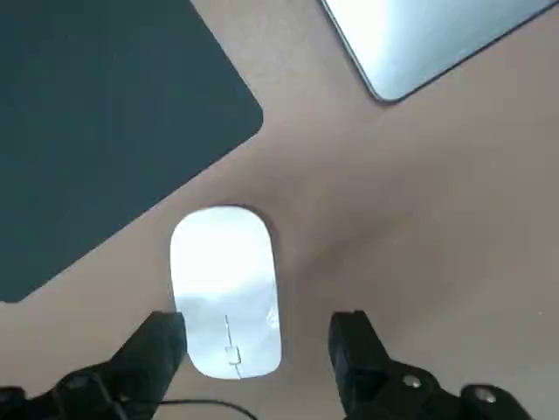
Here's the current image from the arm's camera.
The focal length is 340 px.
Q: the depth at the smooth white oval mouse seen at (226, 280)? Roughly is fine.
A: Looks like 193 mm.
Q: the depth at the spot at pixel (162, 171)? Roughly is fine.
A: Looks like 193 mm.
Q: the depth at the spot at pixel (310, 243)? Roughly is fine.
A: Looks like 202 mm.
Q: the depth at the spot at pixel (302, 69)? Roughly is fine.
A: Looks like 178 mm.
Q: the depth at the spot at pixel (48, 202)? Roughly is fine.
A: Looks like 200 mm.
Q: the depth at the spot at pixel (143, 186)? Roughly is fine.
A: Looks like 196 mm.
Q: Estimate how far the spot at pixel (187, 250) lies from the smooth white oval mouse seen at (226, 280) in the physical scene. Roughly is fine.
A: Looks like 28 mm.
Q: How far is the spot at pixel (187, 250) from where the picture was taken? Roughly is fine.
A: Roughly 189 mm.
